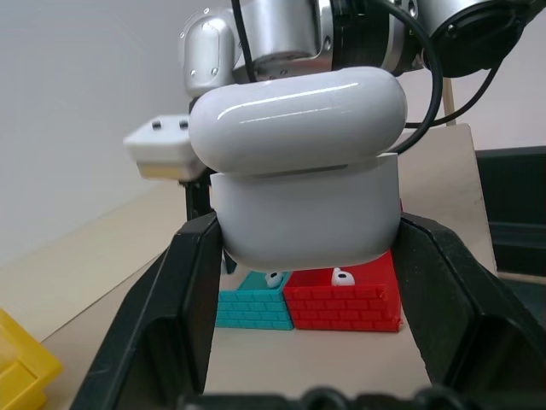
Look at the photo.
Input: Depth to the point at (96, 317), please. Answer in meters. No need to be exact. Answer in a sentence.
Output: The camera sees the point at (96, 317) at a depth of 0.34 metres.
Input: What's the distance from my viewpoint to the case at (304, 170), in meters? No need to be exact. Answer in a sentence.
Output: In this image, the depth of the case at (304, 170) is roughly 0.08 metres.
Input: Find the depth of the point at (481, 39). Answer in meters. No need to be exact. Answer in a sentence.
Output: Relative to the camera, the point at (481, 39) sits at a depth of 0.24 metres.
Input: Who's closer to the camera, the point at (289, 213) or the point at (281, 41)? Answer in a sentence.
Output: Of the point at (289, 213) and the point at (281, 41), the lower depth value goes to the point at (289, 213).
